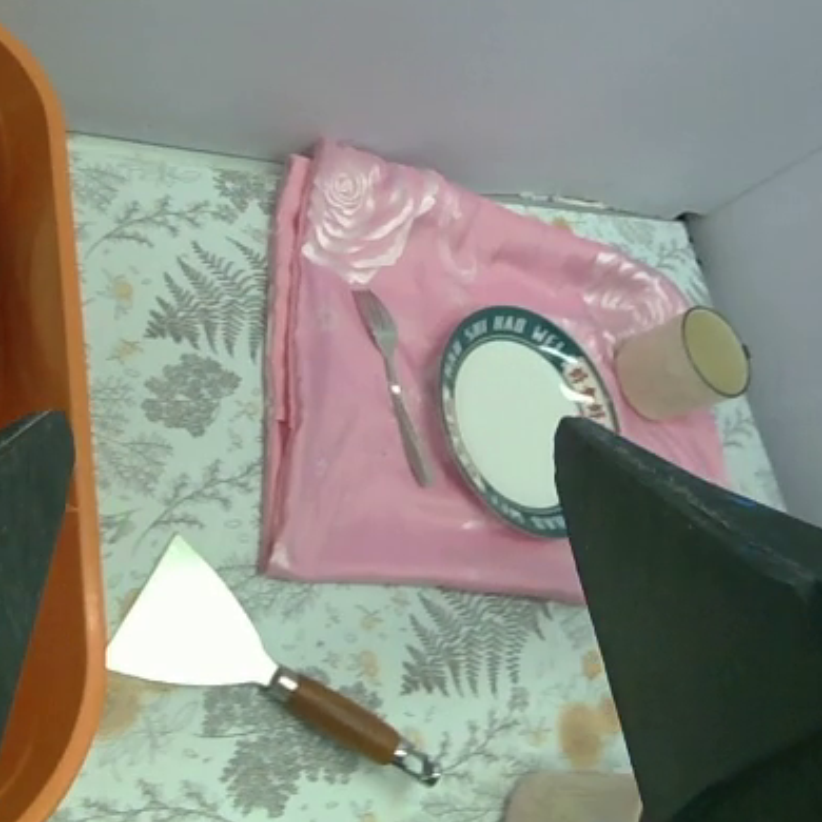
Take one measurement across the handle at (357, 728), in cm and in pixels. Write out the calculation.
Actual size: about 12.6 cm
Endpoints: (274, 679), (439, 777)
Size in pixels = sqrt((439 - 274)^2 + (777 - 679)^2) = 192 px
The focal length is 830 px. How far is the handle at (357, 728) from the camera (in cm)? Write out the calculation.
Distance from the camera = focal length * actual size / size in pixels = 830 * 12.6 / 192 = 54.5 cm
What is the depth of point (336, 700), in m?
0.512
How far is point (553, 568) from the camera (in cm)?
65.1
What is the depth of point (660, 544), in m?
0.105
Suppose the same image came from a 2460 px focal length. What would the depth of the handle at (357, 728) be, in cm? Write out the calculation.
Distance from the camera = focal length * actual size / size in pixels = 2460 * 12.6 / 192 = 161.4 cm
